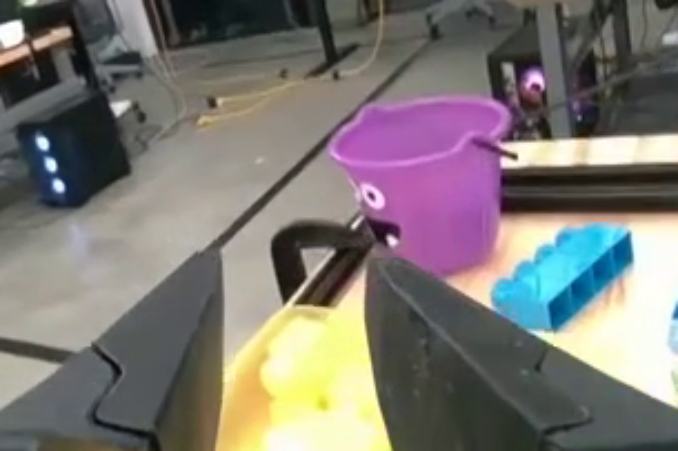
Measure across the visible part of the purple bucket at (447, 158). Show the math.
True size ≈ 12.8 cm
Edges: (354, 186), (499, 186)
Size in pixels = 499 - 354 = 145 px
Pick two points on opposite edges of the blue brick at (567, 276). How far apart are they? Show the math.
True size ≈ 5.6 cm
Edges: (544, 247), (588, 303)
Size in pixels = √((588 - 544)² + (303 - 247)²) = 71 px
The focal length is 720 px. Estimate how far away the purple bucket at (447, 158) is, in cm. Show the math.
Distance from the camera = focal length × true size / size in pixels = 720 × 12.8 / 145 = 63.6 cm
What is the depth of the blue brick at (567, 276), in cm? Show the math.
Distance from the camera = focal length × true size / size in pixels = 720 × 5.6 / 71 = 56.8 cm
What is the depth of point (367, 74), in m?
4.68
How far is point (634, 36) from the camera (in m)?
2.71
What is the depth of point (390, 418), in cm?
9.6
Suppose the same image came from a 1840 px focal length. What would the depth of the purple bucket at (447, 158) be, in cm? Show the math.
Distance from the camera = focal length × true size / size in pixels = 1840 × 12.8 / 145 = 162.4 cm
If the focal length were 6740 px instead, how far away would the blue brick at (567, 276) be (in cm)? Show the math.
Distance from the camera = focal length × true size / size in pixels = 6740 × 5.6 / 71 = 531.6 cm
